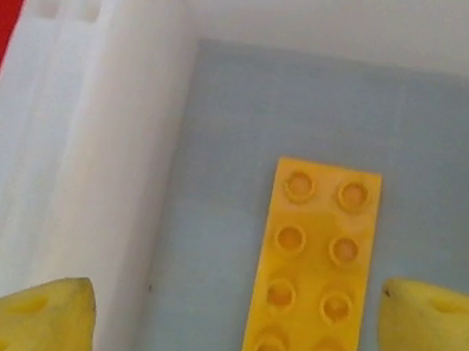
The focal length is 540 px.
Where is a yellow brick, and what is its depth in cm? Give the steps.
Pixel: (308, 293)
Edge pixels: (258, 268), (366, 288)
Span in pixels = sqrt((366 - 258)^2 + (288 - 268)^2) = 110 px
True span ≈ 3.1 cm
Depth = focal length * true span / span in pixels = 540 * 3.1 / 110 = 15.2 cm
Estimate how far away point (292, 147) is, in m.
0.178
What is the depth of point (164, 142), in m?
0.167
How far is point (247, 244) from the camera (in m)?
0.172
